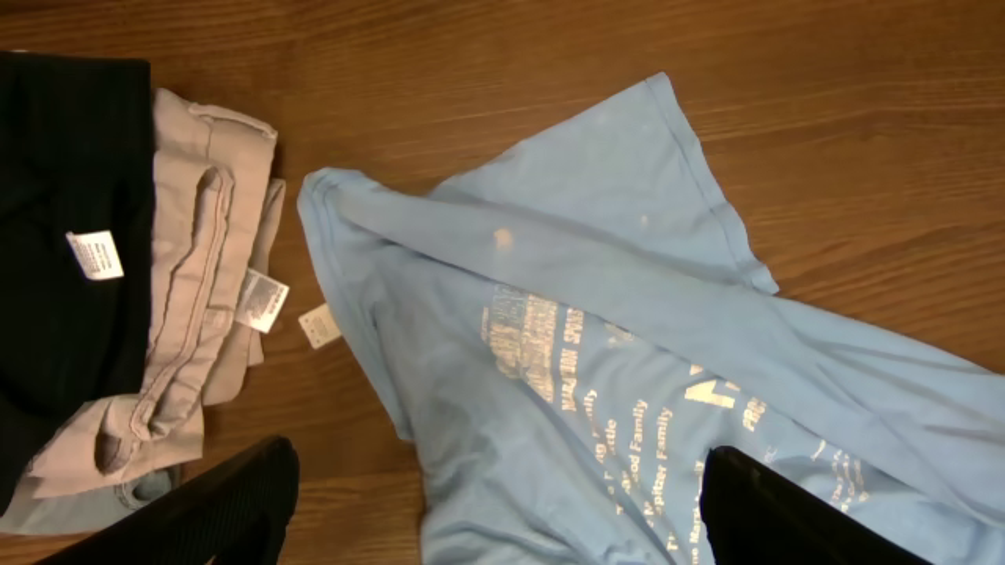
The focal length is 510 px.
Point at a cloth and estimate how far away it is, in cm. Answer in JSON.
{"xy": [137, 429], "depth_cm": 28.8}
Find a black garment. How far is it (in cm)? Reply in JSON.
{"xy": [74, 101], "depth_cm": 29.1}
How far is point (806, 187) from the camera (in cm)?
40.8
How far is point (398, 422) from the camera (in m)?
0.380
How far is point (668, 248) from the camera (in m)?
0.401
